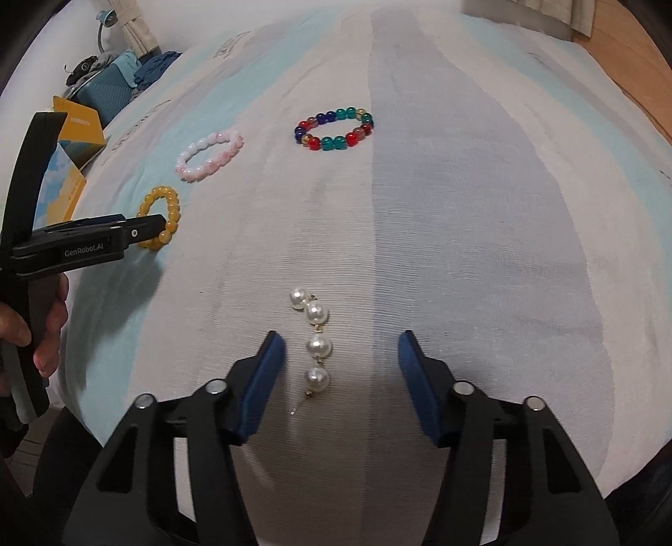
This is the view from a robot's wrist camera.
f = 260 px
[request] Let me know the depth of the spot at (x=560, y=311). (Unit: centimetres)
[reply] Somewhere near 10.4 centimetres.
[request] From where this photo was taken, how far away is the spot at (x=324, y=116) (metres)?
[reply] Approximately 0.199 metres.
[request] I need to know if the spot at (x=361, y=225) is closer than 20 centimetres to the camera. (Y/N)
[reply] Y
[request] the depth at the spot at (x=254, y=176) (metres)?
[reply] The camera is 0.176 metres from the spot at (x=254, y=176).
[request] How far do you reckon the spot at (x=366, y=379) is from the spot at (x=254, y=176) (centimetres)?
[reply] About 15.7 centimetres apart.
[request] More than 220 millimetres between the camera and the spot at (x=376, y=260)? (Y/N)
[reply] N
